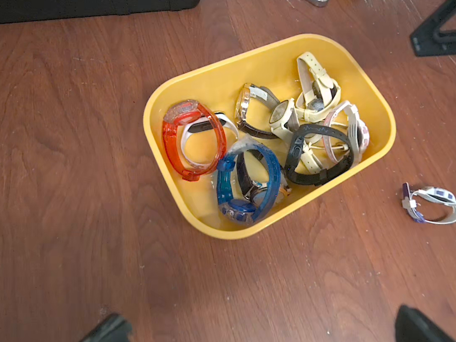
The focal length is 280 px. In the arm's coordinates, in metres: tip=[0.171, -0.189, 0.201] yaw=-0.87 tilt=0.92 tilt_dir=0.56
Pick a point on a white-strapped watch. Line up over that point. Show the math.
White-strapped watch: pixel (435, 195)
Where the gripper would land: (229, 304)
Gap right in the picture ≈ 0.235 m
Gap up in the picture ≈ 0.108 m
Picture right, in the arm's axes = (cos(yaw), sin(yaw)) = (cos(-0.87), sin(-0.87)) = (0.645, -0.764)
Picture up, in the arm's axes = (-sin(yaw), cos(yaw)) = (0.764, 0.645)
Move = gap right × picture right + gap up × picture up = 0.235 × (0.645, -0.764) + 0.108 × (0.764, 0.645) = (0.234, -0.110) m
New position = tip + move = (0.171, -0.189) + (0.234, -0.110) = (0.405, -0.299) m
Length of the move = √(0.234² + (-0.110)²) = 0.259 m
Lined up before moving (within 0.02 m)? 0.259 ≥ 0.02, so no
